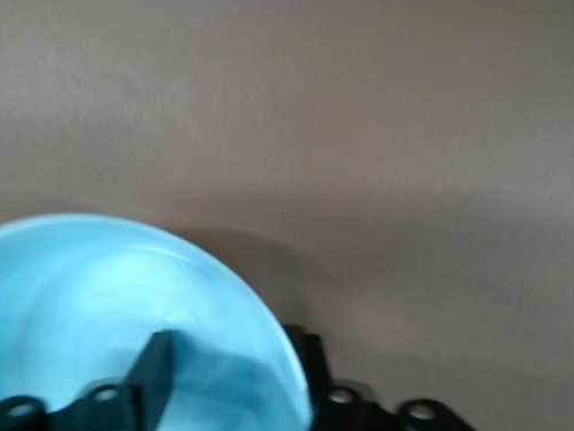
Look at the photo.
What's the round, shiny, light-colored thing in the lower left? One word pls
Bowl
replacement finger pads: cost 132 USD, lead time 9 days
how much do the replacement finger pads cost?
132 USD
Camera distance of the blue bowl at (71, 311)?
0.144 metres
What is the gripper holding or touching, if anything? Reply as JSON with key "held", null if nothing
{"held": "blue bowl"}
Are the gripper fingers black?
Yes, the gripper fingers are black.
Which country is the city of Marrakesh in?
Marrakesh is in Morocco.
